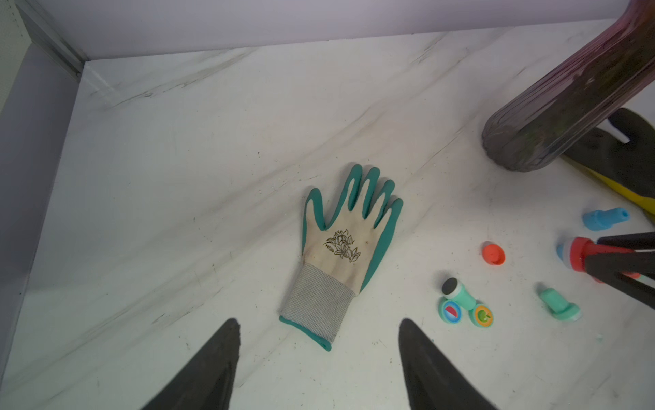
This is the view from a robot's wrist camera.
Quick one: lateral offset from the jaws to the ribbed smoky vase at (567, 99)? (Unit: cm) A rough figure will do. Right 28 cm
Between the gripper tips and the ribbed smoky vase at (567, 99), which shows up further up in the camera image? The ribbed smoky vase at (567, 99)
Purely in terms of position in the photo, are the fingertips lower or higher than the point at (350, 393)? Higher
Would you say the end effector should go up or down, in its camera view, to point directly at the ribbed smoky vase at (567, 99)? Up
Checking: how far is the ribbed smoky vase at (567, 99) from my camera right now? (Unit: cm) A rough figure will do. 26 cm
